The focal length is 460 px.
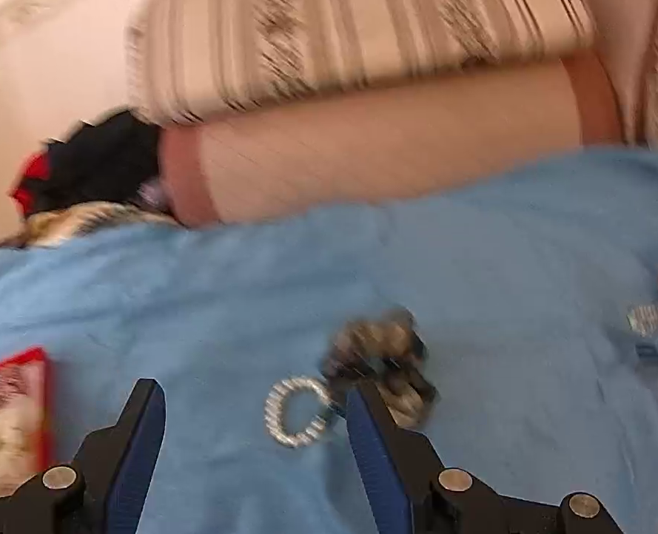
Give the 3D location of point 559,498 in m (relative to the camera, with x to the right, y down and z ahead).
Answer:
(0.173, 0.161, 0.266)

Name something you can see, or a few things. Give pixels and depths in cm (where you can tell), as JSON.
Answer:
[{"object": "pearl bracelet", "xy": [296, 416]}, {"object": "grey-brown scrunchie", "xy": [380, 353], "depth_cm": 35.8}, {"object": "red tray", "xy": [37, 362], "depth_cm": 47.0}]

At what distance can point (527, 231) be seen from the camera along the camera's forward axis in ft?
1.72

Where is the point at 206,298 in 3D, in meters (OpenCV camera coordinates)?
(-0.150, 0.039, 0.545)

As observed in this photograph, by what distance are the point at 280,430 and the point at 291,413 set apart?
2.2 centimetres

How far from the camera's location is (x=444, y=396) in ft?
1.21

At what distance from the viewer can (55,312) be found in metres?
0.59

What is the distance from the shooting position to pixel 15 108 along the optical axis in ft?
3.04

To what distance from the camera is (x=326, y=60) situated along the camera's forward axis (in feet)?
1.93

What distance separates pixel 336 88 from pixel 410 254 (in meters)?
0.27

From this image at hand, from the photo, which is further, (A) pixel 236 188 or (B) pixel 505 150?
(A) pixel 236 188

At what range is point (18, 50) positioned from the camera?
0.84 meters

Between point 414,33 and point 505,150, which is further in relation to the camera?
point 505,150

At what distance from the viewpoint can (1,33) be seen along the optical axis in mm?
804

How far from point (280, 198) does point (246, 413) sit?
405 millimetres

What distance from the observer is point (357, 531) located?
0.926ft

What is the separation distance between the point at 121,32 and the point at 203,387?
0.82 meters

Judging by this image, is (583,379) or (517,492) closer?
(517,492)
